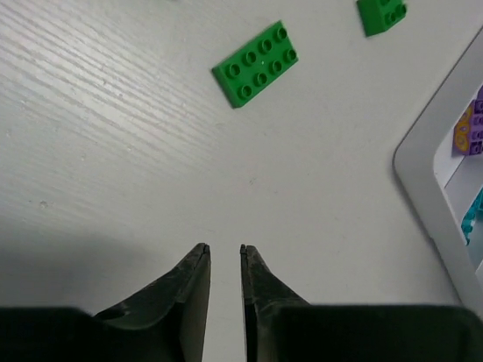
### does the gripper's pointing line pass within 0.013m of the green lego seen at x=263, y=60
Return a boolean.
false

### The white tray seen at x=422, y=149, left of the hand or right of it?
right

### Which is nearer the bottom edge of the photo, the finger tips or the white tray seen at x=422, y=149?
The finger tips are closer to the bottom edge than the white tray seen at x=422, y=149.

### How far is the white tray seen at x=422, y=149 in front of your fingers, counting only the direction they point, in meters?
Approximately 0.176m.

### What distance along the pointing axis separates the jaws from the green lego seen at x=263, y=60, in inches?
The green lego seen at x=263, y=60: 6.1in.

